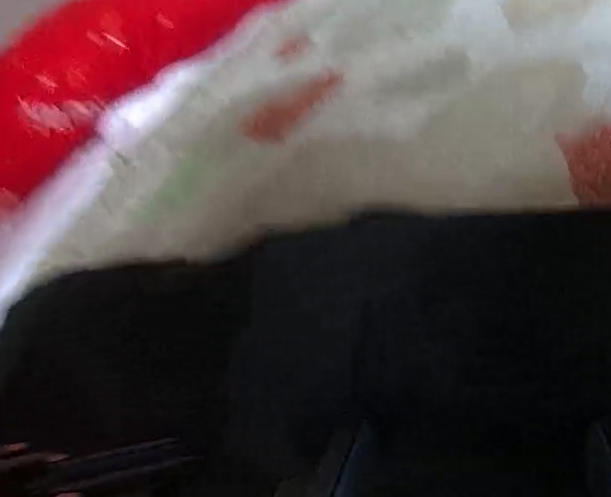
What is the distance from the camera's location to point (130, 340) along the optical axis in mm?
228

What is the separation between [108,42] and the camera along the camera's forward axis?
780 mm

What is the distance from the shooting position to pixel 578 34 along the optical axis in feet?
0.852

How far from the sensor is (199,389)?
7.49 inches

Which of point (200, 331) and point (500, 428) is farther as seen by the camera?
point (200, 331)

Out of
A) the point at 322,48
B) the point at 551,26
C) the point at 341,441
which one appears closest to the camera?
the point at 341,441

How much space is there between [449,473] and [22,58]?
3.043 feet

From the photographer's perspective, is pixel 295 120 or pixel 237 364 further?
pixel 295 120

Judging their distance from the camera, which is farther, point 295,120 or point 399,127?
point 295,120

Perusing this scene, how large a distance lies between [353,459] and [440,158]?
0.566ft

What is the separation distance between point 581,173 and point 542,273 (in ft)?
0.253

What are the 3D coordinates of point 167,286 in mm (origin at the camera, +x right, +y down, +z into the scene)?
(-61, 15, 236)

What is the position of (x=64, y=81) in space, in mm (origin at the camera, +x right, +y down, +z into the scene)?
(-395, -258, 792)

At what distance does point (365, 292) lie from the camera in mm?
164

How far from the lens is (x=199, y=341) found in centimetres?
20.4

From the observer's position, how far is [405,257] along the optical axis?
0.163 meters

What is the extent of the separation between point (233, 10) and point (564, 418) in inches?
31.54

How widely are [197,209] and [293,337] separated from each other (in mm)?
218

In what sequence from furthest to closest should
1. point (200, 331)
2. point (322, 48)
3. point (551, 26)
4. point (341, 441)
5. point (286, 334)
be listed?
point (322, 48), point (551, 26), point (200, 331), point (286, 334), point (341, 441)

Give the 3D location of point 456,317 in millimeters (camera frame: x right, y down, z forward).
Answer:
(38, 18, 137)

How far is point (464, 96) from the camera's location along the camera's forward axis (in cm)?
27.6

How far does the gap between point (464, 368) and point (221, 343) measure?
0.098 m

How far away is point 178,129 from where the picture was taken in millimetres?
550
